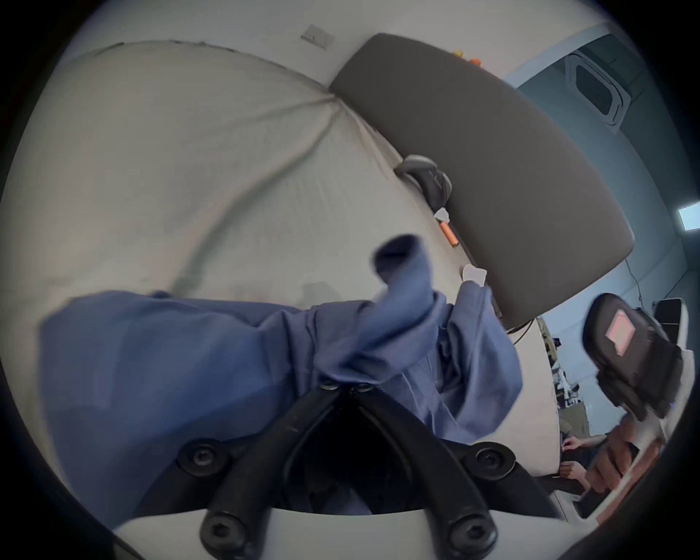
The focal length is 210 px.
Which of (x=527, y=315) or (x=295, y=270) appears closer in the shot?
(x=295, y=270)

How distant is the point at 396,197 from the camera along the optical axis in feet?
1.225

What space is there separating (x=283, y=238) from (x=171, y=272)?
0.089 meters

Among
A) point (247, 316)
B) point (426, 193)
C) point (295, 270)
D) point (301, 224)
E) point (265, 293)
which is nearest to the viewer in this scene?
point (247, 316)

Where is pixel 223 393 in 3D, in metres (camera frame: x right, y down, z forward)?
(-0.063, 0.056, 0.081)

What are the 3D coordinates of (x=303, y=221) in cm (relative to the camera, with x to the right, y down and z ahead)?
(-4.3, -5.6, 18.5)

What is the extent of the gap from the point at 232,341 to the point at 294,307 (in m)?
0.050

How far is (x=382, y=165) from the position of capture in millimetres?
439

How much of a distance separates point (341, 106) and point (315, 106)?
29.7 centimetres

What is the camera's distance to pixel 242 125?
20.1 cm

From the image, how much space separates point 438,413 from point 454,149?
67.0 cm

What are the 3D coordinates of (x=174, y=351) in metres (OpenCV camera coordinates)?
(-0.087, 0.035, 0.074)

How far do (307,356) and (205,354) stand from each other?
0.173 feet

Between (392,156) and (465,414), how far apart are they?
2.234ft

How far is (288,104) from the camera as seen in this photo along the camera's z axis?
329mm

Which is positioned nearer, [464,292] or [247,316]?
[247,316]

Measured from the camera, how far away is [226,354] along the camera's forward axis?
0.088 m

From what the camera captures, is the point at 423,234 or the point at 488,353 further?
the point at 423,234

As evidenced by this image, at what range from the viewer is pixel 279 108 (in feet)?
0.964

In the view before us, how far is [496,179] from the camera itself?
0.431m

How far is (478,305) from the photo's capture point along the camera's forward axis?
0.433 ft

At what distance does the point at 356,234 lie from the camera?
0.226 m

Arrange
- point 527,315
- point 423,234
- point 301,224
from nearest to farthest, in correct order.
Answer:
point 301,224 < point 423,234 < point 527,315
